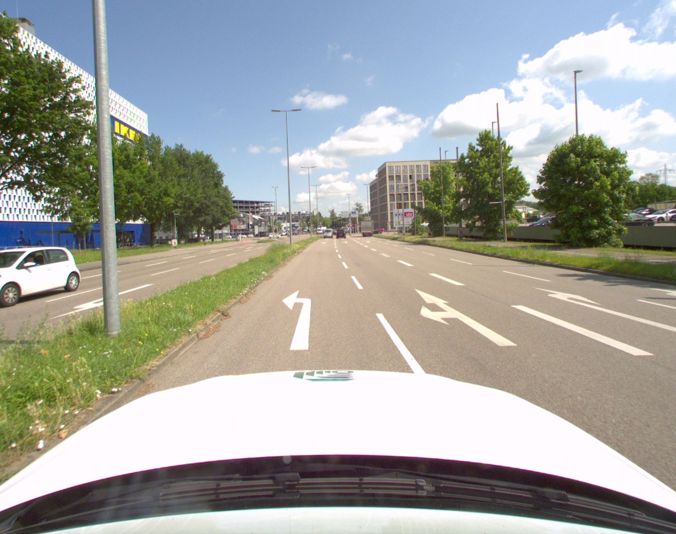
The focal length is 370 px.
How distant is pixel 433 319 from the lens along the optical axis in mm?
6686

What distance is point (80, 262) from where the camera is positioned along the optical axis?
11.9 metres

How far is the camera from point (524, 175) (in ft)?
108

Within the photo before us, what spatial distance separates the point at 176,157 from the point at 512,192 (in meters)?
55.1

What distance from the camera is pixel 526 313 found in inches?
281

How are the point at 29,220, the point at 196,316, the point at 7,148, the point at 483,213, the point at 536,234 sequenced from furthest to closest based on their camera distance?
the point at 29,220 > the point at 536,234 > the point at 483,213 > the point at 7,148 > the point at 196,316

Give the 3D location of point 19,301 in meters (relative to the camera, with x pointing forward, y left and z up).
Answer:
(9.27, 8.29, -0.88)

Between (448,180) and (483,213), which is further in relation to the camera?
(448,180)

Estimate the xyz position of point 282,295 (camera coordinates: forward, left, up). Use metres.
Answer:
(9.27, 1.43, -0.67)

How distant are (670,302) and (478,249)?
53.2 feet

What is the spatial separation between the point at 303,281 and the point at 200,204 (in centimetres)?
5722

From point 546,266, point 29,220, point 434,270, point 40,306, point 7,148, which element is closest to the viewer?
point 40,306

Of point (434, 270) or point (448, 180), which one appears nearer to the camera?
point (434, 270)

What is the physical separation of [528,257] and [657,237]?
43.1ft

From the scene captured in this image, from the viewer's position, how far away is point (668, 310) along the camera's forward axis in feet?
24.3

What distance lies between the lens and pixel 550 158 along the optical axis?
23.9 meters

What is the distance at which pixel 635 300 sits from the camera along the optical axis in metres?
8.42

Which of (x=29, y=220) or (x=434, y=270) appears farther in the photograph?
(x=29, y=220)

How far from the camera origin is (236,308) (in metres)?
7.69

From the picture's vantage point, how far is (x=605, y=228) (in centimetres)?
2181

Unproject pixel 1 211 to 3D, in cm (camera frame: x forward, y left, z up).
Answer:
(4016, 3895, 631)

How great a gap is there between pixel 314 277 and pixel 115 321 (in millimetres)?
8208

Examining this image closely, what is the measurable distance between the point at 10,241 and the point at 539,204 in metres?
54.5
